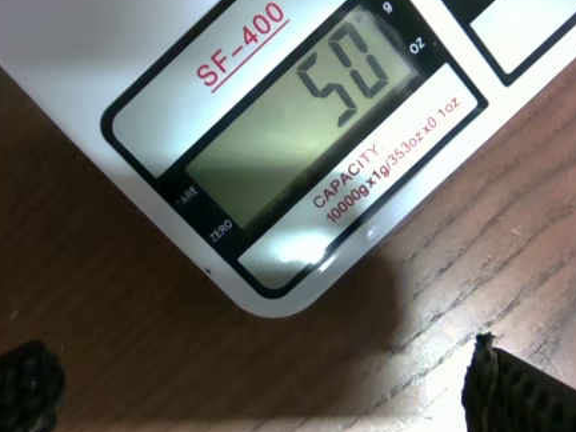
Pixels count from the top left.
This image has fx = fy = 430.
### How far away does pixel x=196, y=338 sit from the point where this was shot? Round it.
Approximately 12 cm.

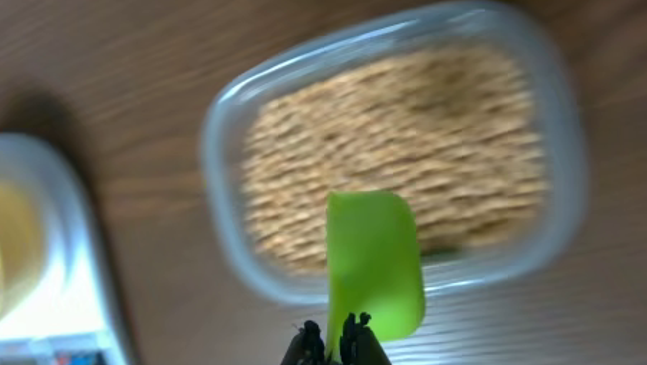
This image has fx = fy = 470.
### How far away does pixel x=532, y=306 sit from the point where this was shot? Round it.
Approximately 25 cm.

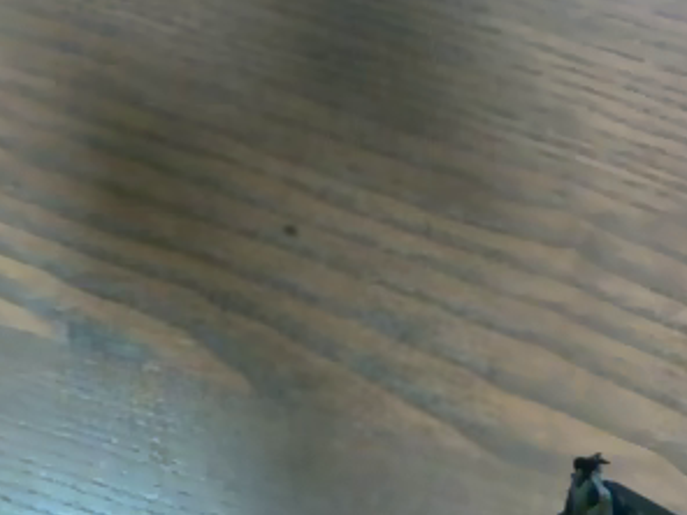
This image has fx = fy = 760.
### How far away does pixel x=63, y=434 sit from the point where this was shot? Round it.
Approximately 22 cm.

